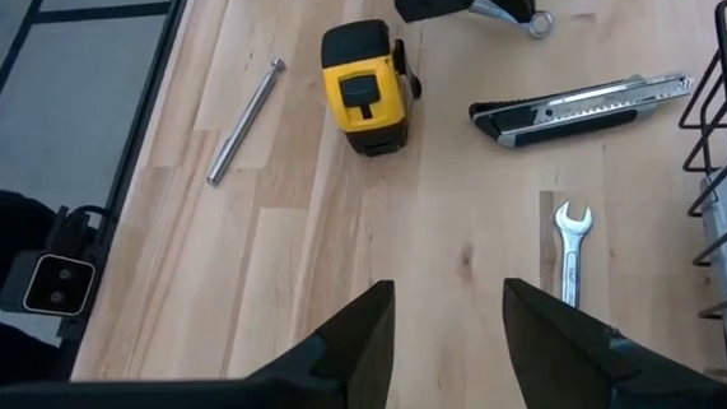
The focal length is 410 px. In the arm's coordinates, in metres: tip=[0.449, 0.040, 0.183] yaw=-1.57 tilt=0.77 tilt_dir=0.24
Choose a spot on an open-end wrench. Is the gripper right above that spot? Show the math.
Open-end wrench: pixel (569, 252)
Going straight down, the gripper lands at: (485, 350)
Error right in the picture ≈ 0.059 m
Error up in the picture ≈ 0.062 m
Picture right, in the arm's axes = (cos(yaw), sin(yaw)) = (cos(-1.57), sin(-1.57)) = (0.001, -1.000)
Picture up, in the arm's axes = (-sin(yaw), cos(yaw)) = (1.000, 0.001)
Move = error right × picture right + error up × picture up = 0.059 × (0.001, -1.000) + 0.062 × (1.000, 0.001) = (0.062, -0.059) m
New position = tip + move = (0.449, 0.040) + (0.062, -0.059) = (0.511, -0.019) m
Length of the move = √(0.062² + (-0.059)²) = 0.086 m
Lined up (within 0.02 m)? 0.086 ≥ 0.02, so no
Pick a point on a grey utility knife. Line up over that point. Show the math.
Grey utility knife: pixel (586, 108)
Going straight down, the gripper lands at: (485, 350)
Error right in the picture ≈ 0.082 m
Error up in the picture ≈ 0.161 m
Picture right, in the arm's axes = (cos(yaw), sin(yaw)) = (cos(-1.57), sin(-1.57)) = (0.001, -1.000)
Picture up, in the arm's axes = (-sin(yaw), cos(yaw)) = (1.000, 0.001)
Move = error right × picture right + error up × picture up = 0.082 × (0.001, -1.000) + 0.161 × (1.000, 0.001) = (0.161, -0.082) m
New position = tip + move = (0.449, 0.040) + (0.161, -0.082) = (0.610, -0.042) m
Length of the move = √(0.161² + (-0.082)²) = 0.181 m
Lined up already (within 0.02 m)? 0.181 ≥ 0.02, so no
